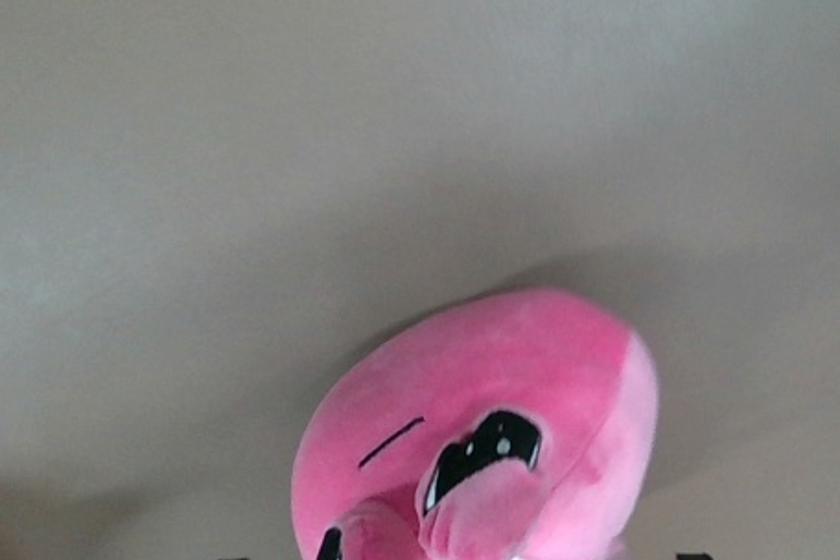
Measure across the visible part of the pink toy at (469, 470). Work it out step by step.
True size ≈ 17.2 cm
Opposite edges: (298, 546), (657, 387)
Size in pixels = √((657 − 298)² + (546 − 387)²) = 393 px
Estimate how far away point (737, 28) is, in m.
0.356
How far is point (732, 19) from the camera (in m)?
0.355
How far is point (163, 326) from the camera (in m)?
0.408
